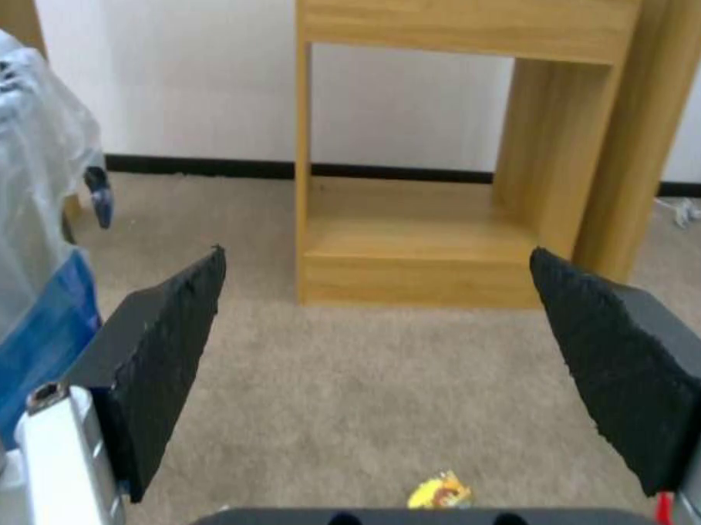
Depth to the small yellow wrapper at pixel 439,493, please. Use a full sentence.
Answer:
Relative to the camera, the small yellow wrapper at pixel 439,493 sits at a depth of 50.8 cm.
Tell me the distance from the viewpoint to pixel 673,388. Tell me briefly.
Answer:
Looking through the camera, pixel 673,388 is about 7.3 cm away.
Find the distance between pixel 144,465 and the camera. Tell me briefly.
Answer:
Along the camera's viewing axis, pixel 144,465 is 8.0 cm out.
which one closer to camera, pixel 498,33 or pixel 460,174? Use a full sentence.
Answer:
The nearer to the camera, of pixel 498,33 and pixel 460,174, is pixel 498,33.
